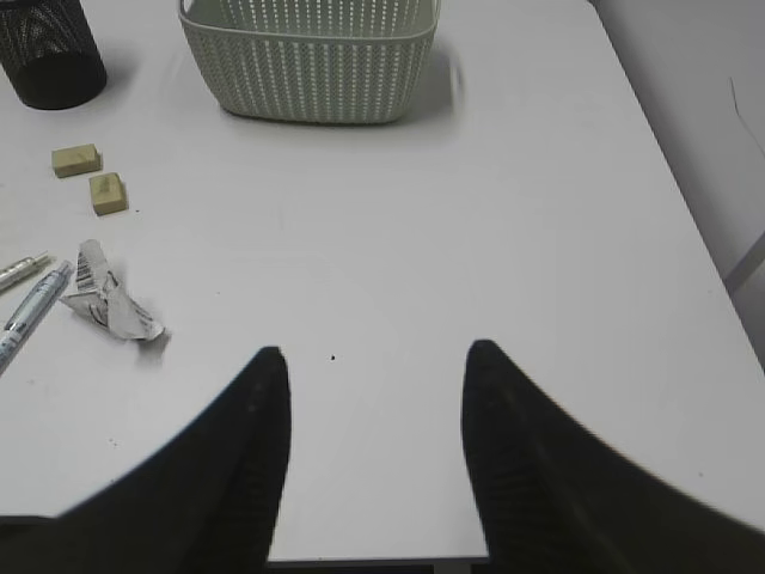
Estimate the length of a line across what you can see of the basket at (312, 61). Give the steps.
True size ≈ 18.3 cm
Edges: (196, 62), (426, 62)
Apparent size = 426 − 196 = 230 px
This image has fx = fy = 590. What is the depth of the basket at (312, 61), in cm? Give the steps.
Depth = focal length × true size ÷ apparent size = 590 × 18.3 ÷ 230 = 46.9 cm
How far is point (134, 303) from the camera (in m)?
0.384
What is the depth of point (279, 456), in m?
0.107
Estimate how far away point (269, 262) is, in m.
0.418
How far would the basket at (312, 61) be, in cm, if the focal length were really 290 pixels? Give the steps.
Depth = focal length × true size ÷ apparent size = 290 × 18.3 ÷ 230 = 23.1 cm
